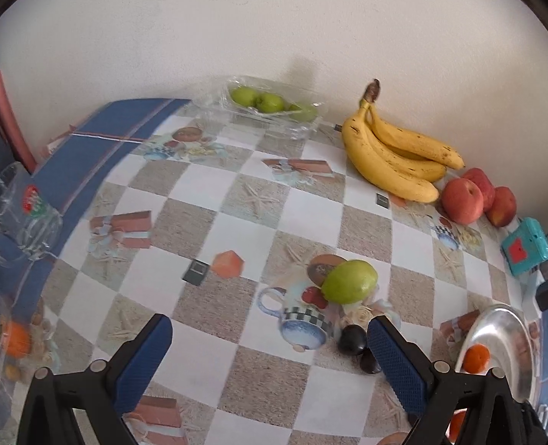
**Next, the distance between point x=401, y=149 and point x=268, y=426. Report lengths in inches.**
15.3

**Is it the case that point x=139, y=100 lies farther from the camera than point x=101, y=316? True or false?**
true

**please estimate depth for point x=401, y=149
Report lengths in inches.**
12.4

